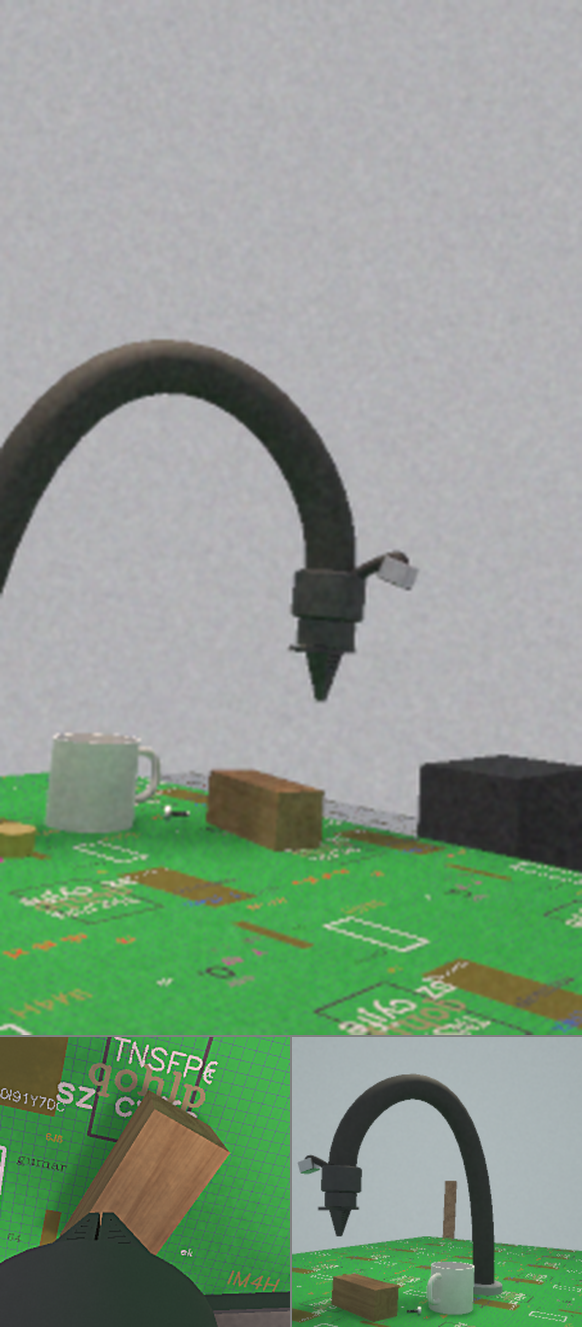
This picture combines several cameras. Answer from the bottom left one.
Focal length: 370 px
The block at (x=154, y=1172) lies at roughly 219 mm from the camera.
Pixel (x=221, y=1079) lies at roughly 249 mm from the camera.
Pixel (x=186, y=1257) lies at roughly 312 mm from the camera.
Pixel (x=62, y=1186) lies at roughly 278 mm from the camera.
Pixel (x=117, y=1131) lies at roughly 261 mm from the camera.
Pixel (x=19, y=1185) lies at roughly 276 mm from the camera.
